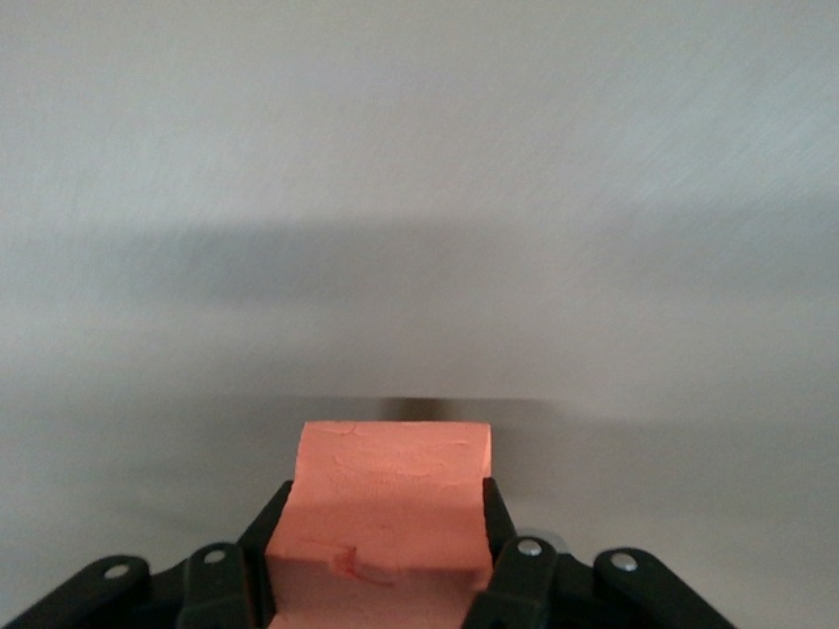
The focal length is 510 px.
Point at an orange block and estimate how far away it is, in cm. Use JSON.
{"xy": [376, 544], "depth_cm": 12.4}
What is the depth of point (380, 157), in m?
0.180
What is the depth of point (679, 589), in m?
0.098
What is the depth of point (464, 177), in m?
0.177
